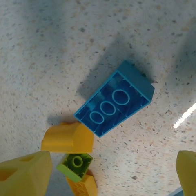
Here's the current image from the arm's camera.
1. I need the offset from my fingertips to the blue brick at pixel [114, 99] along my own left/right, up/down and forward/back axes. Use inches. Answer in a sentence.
I can touch the blue brick at pixel [114, 99] with my fingertips by moving 0.0 inches to the right, 0.8 inches up and 1.4 inches forward.
